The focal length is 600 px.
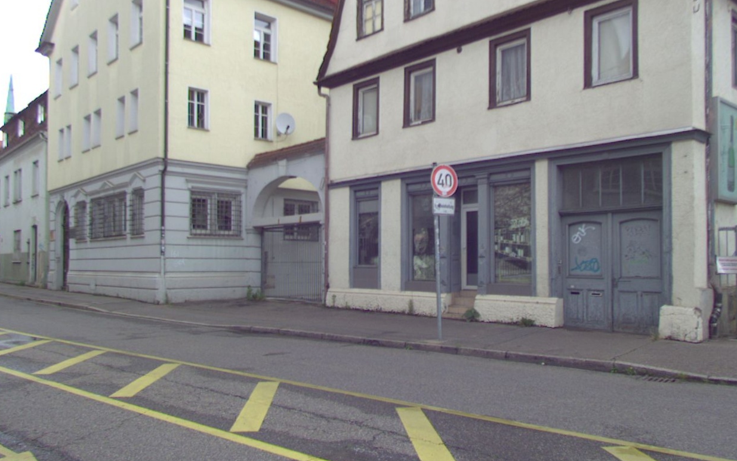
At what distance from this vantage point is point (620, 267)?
36.0 feet

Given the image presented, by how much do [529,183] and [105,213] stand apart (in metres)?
13.3

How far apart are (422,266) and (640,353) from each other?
19.1 ft

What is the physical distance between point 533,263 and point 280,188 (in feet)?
25.7

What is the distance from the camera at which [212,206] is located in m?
21.6

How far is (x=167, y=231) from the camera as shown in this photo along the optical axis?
20279 mm

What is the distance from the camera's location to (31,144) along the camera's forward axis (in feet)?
69.3

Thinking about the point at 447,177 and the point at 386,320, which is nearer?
the point at 386,320

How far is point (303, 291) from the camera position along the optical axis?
16074mm

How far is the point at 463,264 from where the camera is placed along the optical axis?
1300cm

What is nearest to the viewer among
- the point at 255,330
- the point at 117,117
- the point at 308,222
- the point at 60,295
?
the point at 255,330

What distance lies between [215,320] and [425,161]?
582 centimetres

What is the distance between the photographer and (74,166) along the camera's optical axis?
61.8ft

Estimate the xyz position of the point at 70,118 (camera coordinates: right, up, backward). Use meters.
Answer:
(-9.48, 3.45, -18.91)

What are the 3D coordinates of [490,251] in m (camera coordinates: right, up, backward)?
(2.60, -0.44, -12.70)

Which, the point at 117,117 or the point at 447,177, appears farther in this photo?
the point at 117,117

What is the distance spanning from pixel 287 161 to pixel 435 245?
543 centimetres

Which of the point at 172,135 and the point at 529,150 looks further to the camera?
the point at 172,135

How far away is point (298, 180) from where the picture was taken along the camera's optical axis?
16788 millimetres

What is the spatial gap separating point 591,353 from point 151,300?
40.0ft

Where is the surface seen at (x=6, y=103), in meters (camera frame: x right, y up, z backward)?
(-14.06, 4.78, -23.04)

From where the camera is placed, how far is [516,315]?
486 inches

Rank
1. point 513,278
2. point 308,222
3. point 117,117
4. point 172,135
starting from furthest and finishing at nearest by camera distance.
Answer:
point 172,135
point 117,117
point 308,222
point 513,278
